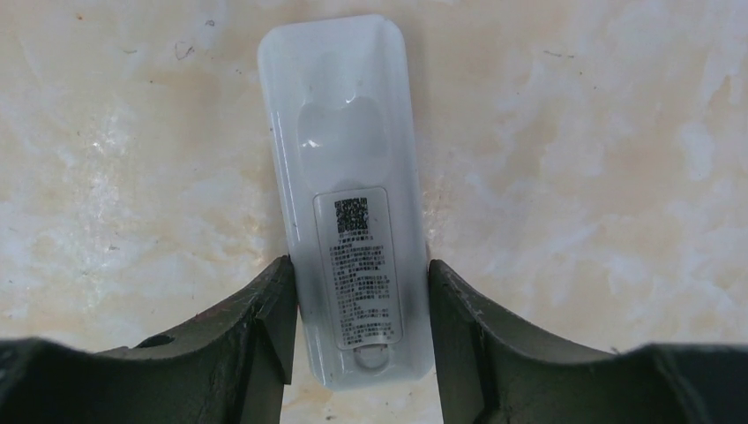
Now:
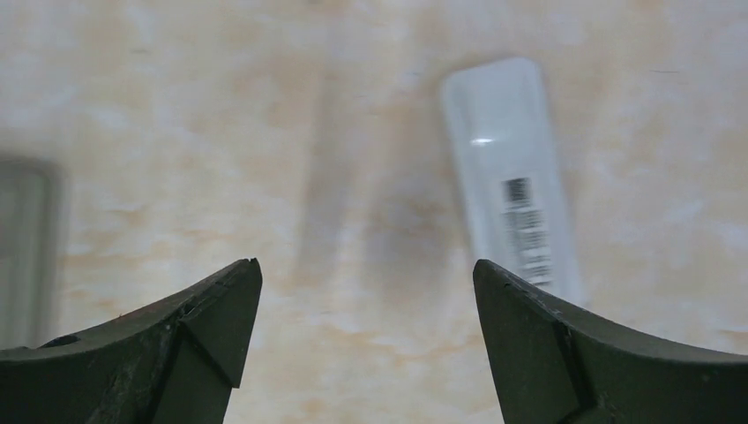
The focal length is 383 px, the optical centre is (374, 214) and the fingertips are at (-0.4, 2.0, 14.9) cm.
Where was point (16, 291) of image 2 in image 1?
out of view
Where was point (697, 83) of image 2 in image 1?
[597, 76]
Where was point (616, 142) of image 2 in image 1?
[495, 147]
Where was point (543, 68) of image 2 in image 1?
[406, 34]
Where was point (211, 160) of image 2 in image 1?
out of view
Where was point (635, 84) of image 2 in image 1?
[526, 69]
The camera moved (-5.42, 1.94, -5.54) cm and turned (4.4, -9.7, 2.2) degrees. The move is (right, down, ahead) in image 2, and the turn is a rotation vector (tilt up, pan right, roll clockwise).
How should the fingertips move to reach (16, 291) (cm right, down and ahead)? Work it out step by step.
Same point in image 1: out of view, so can't triangulate
Depth by eye ≈ 22.8 cm
Right of the camera ≈ -21.6 cm
Down from the camera ≈ 4.6 cm
From the fingertips = (right, down, depth) − fingertips = (-21.6, 4.6, 22.8) − (-0.4, 2.0, 14.9) = (-21.2, 2.6, 7.9) cm
Between the fingers? no
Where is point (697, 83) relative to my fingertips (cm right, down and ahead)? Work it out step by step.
Same point in image 1: (597, 76)
Lens distortion: small, but there's too little parallax to triangulate reliably
Depth by eye ≈ 19.3 cm
Right of the camera ≈ 16.5 cm
Down from the camera ≈ -6.7 cm
From the fingertips = (right, down, depth) − fingertips = (16.5, -6.7, 19.3) − (-0.4, 2.0, 14.9) = (16.9, -8.7, 4.4) cm
Between the fingers? no
